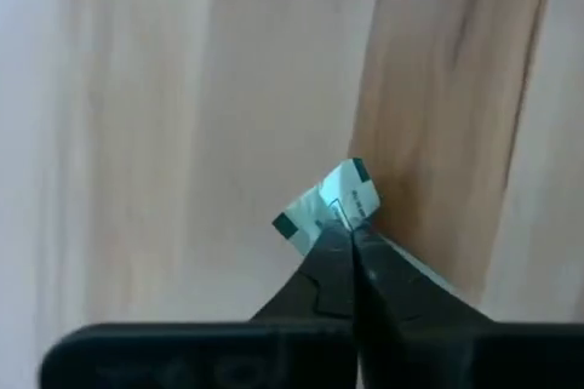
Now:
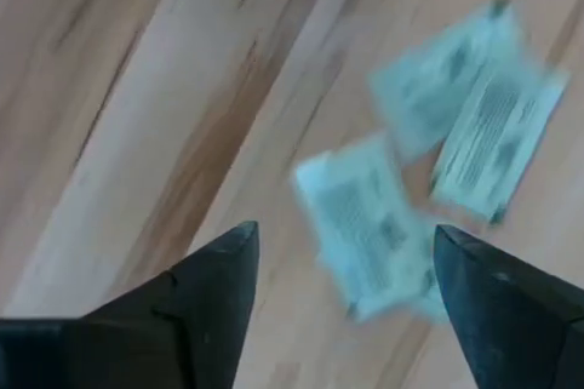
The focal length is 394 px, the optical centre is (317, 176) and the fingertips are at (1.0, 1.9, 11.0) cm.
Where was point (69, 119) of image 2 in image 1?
[486, 139]
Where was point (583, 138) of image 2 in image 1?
out of view
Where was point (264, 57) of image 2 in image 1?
out of view
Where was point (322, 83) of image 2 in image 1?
out of view
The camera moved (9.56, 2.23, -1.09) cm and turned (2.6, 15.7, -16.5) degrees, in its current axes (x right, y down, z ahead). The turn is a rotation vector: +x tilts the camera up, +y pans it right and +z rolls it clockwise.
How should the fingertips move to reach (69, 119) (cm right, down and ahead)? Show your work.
Match in image 1: (486, 139)
Lens distortion: small
With the camera's turn undone = (486, 139) rotated by (-2.6, -15.7, 16.5) degrees = (371, 190)
Shift in x = 371 - 69 = 302 px
Pixels from centre = 371 - 317 = 54 px
Depth = (focal length · move right - pixels from centre · move ahead) / shift = (394 · 9.56 - 54 · (-1.09)) / 302 = (3766.64 - (-58.86)) / 302 = 3825.5 / 302 = 12.7 cm
Right of the camera = (x - centre x) · depth / focal length = (69 - 317) · 12.7 / 394 = -8.0 cm
Down from the camera = (y - centre y) · depth / focal length = (119 - 176) · 12.7 / 394 = -1.8 cm
From the fingertips = (right, down, depth) - fingertips = (-8.0, -1.8, 12.7) - (1.0, 1.9, 11.0) = (-9.0, -3.7, 1.7) cm
Would the fingertips close on that exact spot? no
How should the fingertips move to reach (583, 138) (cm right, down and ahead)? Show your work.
Match in image 1: out of view, so can't triangulate
Estimated depth ≈ 16.2 cm
Right of the camera ≈ 11.1 cm
Down from the camera ≈ -1.6 cm
From the fingertips = (right, down, depth) - fingertips = (11.1, -1.6, 16.2) - (1.0, 1.9, 11.0) = (10.1, -3.5, 5.2) cm
Would the fingertips close on that exact spot? no
